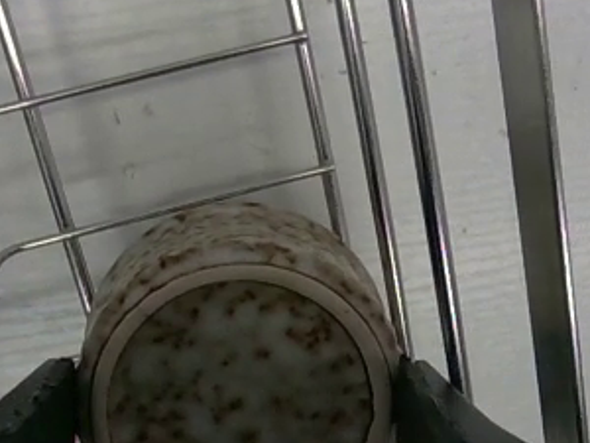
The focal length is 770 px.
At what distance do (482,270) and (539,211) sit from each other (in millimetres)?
22

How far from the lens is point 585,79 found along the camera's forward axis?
0.660 ft

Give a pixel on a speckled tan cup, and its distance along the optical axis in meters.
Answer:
(238, 388), 0.131 meters

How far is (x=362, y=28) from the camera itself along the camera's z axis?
19.6 centimetres

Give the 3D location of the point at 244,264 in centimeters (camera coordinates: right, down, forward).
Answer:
(-0.8, 0.7, 12.5)

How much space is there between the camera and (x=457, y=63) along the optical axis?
0.651ft

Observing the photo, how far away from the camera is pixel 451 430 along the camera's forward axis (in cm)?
10.6

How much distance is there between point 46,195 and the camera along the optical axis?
0.20m

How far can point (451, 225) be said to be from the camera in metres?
0.21

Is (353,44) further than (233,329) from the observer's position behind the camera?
Yes

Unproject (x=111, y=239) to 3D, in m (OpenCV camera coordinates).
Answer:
(-0.049, 0.005, 0.203)

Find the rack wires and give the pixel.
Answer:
(313, 95)

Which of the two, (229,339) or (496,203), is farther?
(496,203)

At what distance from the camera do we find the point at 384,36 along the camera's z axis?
0.20m

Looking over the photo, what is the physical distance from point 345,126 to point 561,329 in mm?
84

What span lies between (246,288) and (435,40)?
0.328ft

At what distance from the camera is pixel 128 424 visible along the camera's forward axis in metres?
0.13

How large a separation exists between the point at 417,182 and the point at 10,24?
4.31 inches
